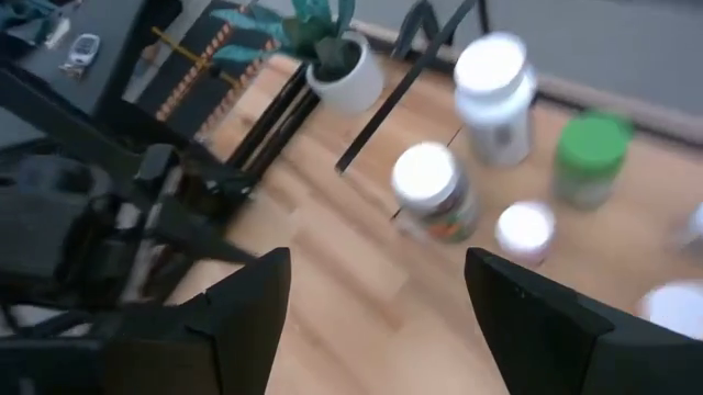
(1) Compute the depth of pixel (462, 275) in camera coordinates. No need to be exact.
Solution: 40 cm
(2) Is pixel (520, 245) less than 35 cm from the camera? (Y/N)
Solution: Y
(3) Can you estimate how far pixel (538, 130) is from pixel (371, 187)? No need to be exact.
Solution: 22 cm
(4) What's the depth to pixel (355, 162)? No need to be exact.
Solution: 53 cm
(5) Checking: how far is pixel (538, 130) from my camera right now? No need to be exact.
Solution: 38 cm
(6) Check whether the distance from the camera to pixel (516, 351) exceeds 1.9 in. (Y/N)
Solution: Y
